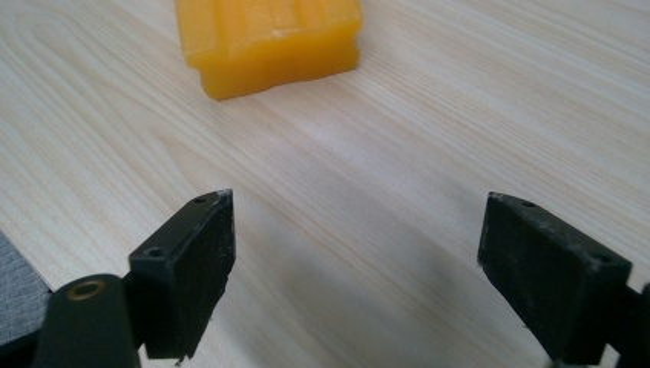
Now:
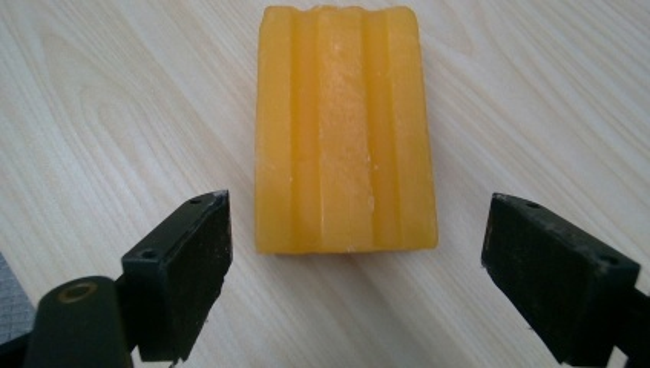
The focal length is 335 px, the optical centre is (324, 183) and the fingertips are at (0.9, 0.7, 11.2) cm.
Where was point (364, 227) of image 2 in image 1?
[287, 15]
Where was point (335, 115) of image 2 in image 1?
out of view
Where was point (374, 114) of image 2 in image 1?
out of view
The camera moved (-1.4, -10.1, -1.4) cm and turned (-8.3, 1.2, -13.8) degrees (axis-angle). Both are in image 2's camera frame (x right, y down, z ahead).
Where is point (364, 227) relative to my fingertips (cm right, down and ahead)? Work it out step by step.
Same point in image 1: (287, 15)
Lens distortion: small
Without the rotation = (287, 15) rotated by (8.3, -1.2, 13.8) degrees = (327, -56)
Disparity in y = -56 - 227 = -283 px
Pixels from centre = -56 - 183 = -239 px
Depth = (focal length * move down - pixels from centre * move ahead) / disparity = (335 * (-10.1) - (-239) * (-1.4)) / (-283) = (-3383.5 - 334.6) / (-283) = -3718.1 / (-283) = 13.1 cm
Right of the camera = (x - centre x) * depth / focal length = (364 - 324) * 13.1 / 335 = 1.6 cm
Down from the camera = (y - centre y) * depth / focal length = (227 - 183) * 13.1 / 335 = 1.7 cm
Offset = (right, down, depth) - fingertips = (1.6, 1.7, 13.1) - (0.9, 0.7, 11.2) = (0.7, 1.0, 1.9) cm
Is that point where the fingertips would close? maybe
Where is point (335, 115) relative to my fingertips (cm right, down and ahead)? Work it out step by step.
Same point in image 1: out of view, so can't triangulate
Depth by eye ≈ 13.8 cm
Right of the camera = (x - centre x) * depth / focal length = (335 - 324) * 13.8 / 335 = 0.5 cm
Down from the camera = (y - centre y) * depth / focal length = (115 - 183) * 13.8 / 335 = -2.8 cm
Offset = (right, down, depth) - fingertips = (0.5, -2.8, 13.8) - (0.9, 0.7, 11.2) = (-0.4, -3.5, 2.6) cm
Is that point where the fingertips would close? no
